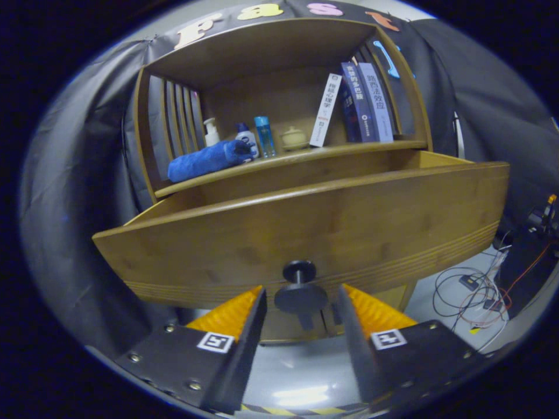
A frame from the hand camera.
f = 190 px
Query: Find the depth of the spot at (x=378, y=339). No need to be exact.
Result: Looks like 54mm.
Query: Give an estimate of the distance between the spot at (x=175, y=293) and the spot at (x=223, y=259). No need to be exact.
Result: roughly 115mm
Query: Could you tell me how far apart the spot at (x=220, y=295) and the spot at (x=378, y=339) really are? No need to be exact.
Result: 174mm or so.
